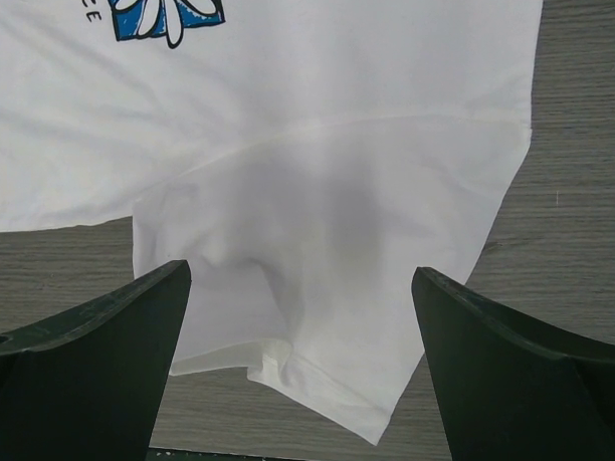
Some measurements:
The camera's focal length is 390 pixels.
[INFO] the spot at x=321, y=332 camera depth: 9.8 inches
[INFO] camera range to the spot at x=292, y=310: 9.8 inches
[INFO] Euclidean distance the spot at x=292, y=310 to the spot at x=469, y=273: 4.3 inches
